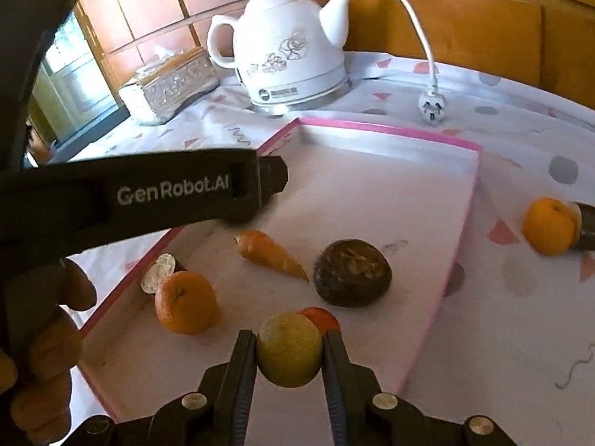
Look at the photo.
Toward the orange near column 185, row 297: must the dark fruit near column 352, row 273 shift left or right in the frame?
Left.
In this image, would the small round yellow fruit near column 288, row 337 be right or left of the orange near column 185, row 297?
Right.
Compared with the dark fruit near column 352, row 273, is the small round yellow fruit near column 288, row 337 farther from the camera or closer to it?
Closer.
